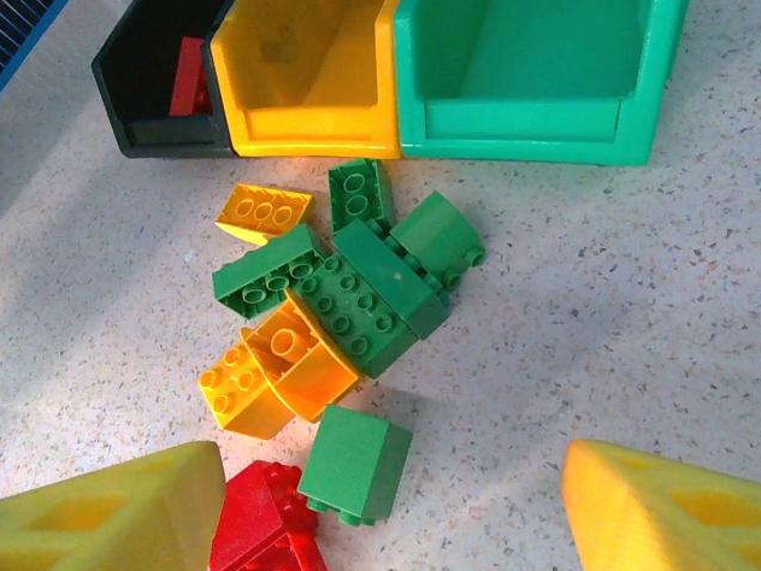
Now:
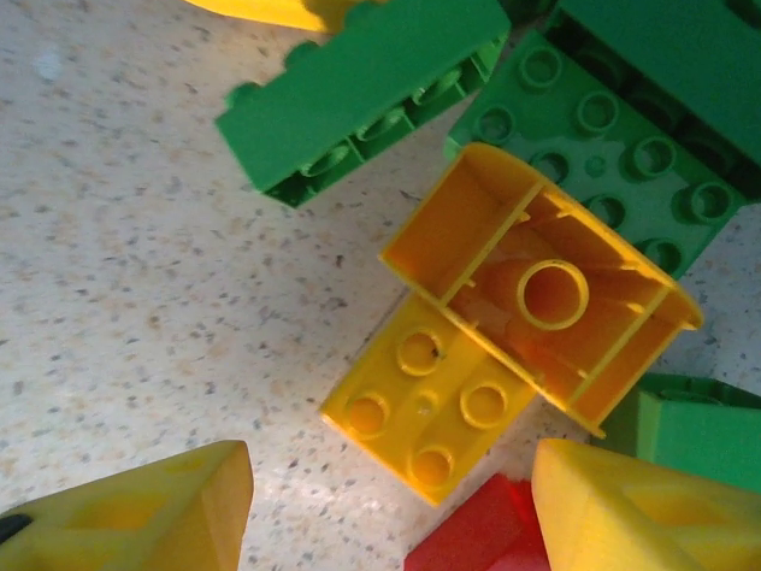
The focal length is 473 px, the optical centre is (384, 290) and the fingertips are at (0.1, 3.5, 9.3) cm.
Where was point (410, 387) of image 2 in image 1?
[224, 370]
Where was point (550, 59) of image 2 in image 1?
[334, 261]
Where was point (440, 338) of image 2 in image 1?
[239, 353]
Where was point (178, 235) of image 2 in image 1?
[203, 326]
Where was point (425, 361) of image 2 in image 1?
[232, 360]
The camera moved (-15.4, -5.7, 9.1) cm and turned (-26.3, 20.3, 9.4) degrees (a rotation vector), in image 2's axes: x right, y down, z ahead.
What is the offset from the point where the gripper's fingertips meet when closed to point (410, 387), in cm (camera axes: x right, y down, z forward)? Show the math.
In image 1: (224, 370)
Lens distortion: small
With the camera's turn undone = (224, 370) rotated by (26.3, -20.3, -9.4) degrees = (-5, 188)
Disparity in x = -5 − 410 = -415 px
Pixels from centre = -5 − 384 = -389 px
Depth = (focal length × move right − pixels from centre × move ahead) / disparity = (473 × (-15.4) − (-389) × 9.1) / (-415) = (-7284.2 − (-3539.9)) / (-415) = -3744.3 / (-415) = 9.0 cm
Right of the camera = (x − centre x) × depth / focal length = (410 − 384) × 9.0 / 473 = 0.5 cm
Down from the camera = (y − centre y) × depth / focal length = (387 − 290) × 9.0 / 473 = 1.8 cm
Offset = (right, down, depth) − fingertips = (0.5, 1.8, 9.0) − (0.1, 3.5, 9.3) = (0.4, -1.7, -0.3) cm
Between the fingers? maybe
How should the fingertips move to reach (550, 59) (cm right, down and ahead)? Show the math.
In image 1: (334, 261)
Lens distortion: small
With the camera's turn undone = (334, 261) rotated by (26.3, -20.3, -9.4) degrees = (97, 26)
Disparity in x = 97 − 550 = -453 px
Pixels from centre = 97 − 384 = -287 px
Depth = (focal length × move right − pixels from centre × move ahead) / disparity = (473 × (-15.4) − (-287) × 9.1) / (-453) = (-7284.2 − (-2611.7)) / (-453) = -4672.5 / (-453) = 10.3 cm
Right of the camera = (x − centre x) × depth / focal length = (550 − 384) × 10.3 / 473 = 3.6 cm
Down from the camera = (y − centre y) × depth / focal length = (59 − 290) × 10.3 / 473 = -5.0 cm
Offset = (right, down, depth) − fingertips = (3.6, -5.0, 10.3) − (0.1, 3.5, 9.3) = (3.5, -8.5, 1.0) cm
Between the fingers? no
